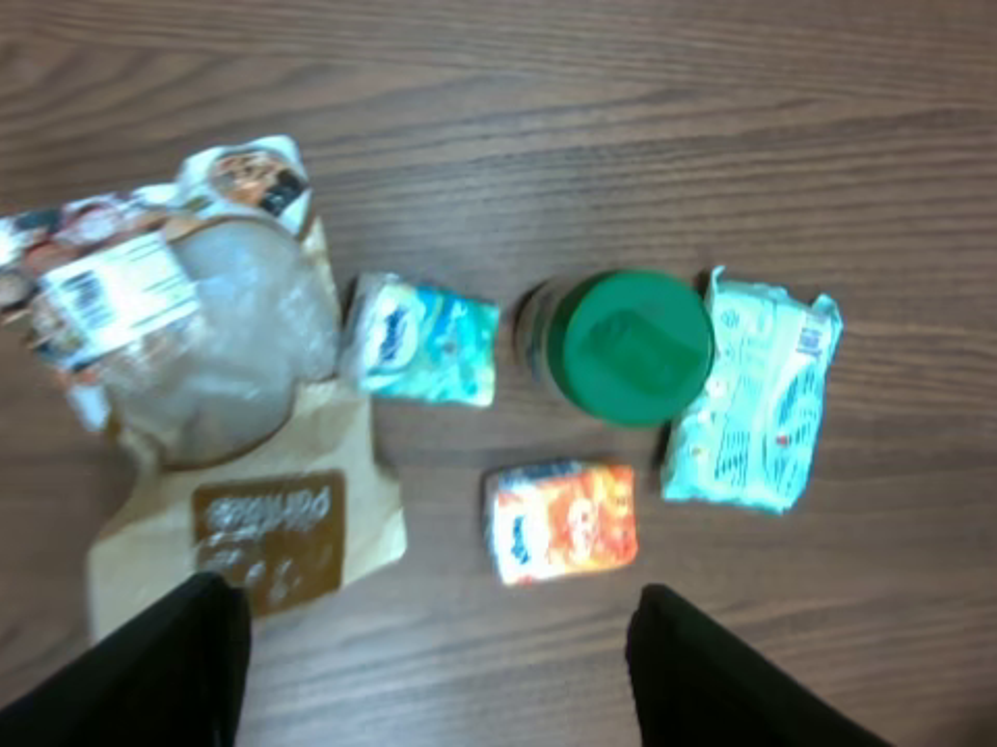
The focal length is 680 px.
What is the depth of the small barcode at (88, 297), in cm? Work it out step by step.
True size ~ 2.3 cm
Opposite edges: (77, 274), (103, 326)
Size in the image = sqrt((103 - 77)**2 + (326 - 274)**2) = 58 px
Depth = focal length * true size / size in the image = 680 * 2.3 / 58 = 27.0 cm
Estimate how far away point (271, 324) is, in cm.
31.2
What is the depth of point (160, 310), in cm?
28.8
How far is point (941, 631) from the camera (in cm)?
40.8
